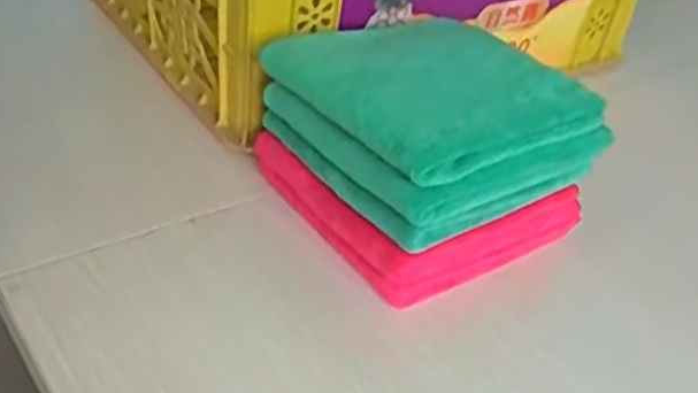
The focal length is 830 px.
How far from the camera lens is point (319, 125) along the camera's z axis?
515mm

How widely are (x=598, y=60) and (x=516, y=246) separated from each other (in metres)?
0.401

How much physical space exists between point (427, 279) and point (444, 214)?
0.187 ft

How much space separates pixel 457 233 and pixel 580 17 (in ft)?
1.298

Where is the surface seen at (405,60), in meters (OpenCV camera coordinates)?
(0.037, -0.090, 0.548)

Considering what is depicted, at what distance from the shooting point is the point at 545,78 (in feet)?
1.818

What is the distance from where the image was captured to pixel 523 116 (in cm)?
51.2

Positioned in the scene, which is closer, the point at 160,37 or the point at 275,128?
the point at 275,128

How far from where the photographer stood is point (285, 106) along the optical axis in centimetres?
55.3

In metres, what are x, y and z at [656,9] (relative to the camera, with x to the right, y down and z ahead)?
(0.379, -0.231, 1.030)

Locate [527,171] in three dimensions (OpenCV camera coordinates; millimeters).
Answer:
(111, -15, 515)

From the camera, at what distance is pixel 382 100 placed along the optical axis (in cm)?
50.0

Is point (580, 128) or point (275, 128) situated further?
point (275, 128)

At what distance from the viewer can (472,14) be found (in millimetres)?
720

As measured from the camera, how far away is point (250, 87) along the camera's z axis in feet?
2.087

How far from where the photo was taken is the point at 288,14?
61.2 cm

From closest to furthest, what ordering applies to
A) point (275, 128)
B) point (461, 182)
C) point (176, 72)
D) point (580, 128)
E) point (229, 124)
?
point (461, 182) → point (580, 128) → point (275, 128) → point (229, 124) → point (176, 72)

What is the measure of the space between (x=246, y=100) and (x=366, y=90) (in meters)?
0.164

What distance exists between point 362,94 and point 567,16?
1.249ft

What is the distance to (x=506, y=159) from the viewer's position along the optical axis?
0.493m

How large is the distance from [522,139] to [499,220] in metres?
0.066

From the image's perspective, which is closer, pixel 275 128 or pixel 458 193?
pixel 458 193

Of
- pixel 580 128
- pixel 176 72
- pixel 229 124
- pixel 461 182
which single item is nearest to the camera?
pixel 461 182
